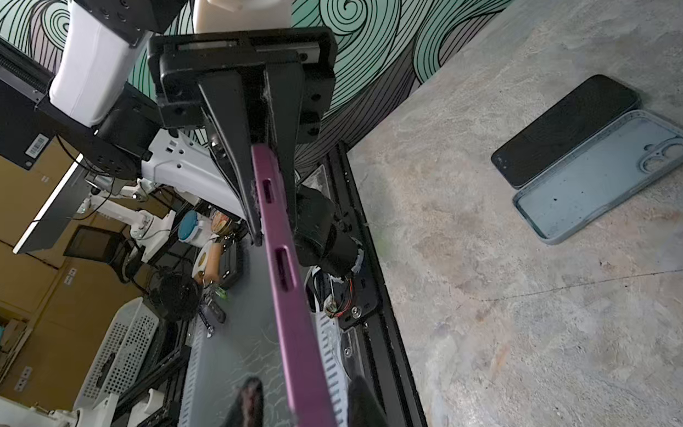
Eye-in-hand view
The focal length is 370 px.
depth order the surface at column 547, row 366 vs the surface at column 140, row 327 - farther ... the surface at column 140, row 327
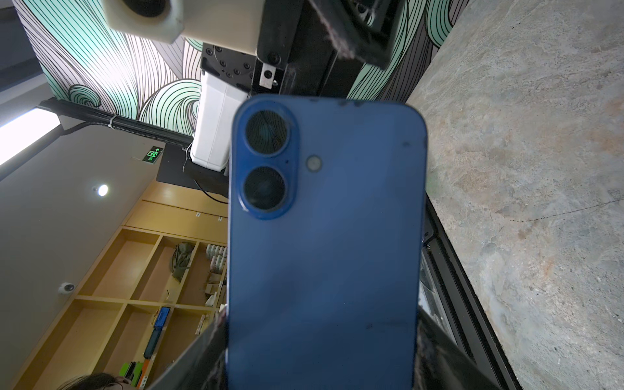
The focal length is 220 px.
depth order the surface at column 519, row 217 vs the surface at column 438, row 342 - farther ... the surface at column 519, row 217
